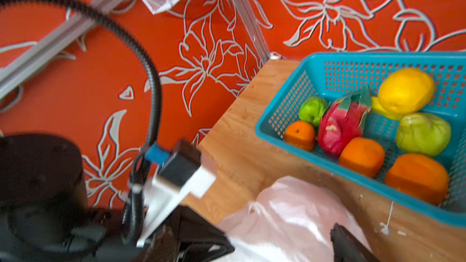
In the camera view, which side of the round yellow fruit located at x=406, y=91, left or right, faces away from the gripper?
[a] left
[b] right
[b] right
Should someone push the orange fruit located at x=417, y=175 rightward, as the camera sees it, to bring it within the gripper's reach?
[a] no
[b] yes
[a] no
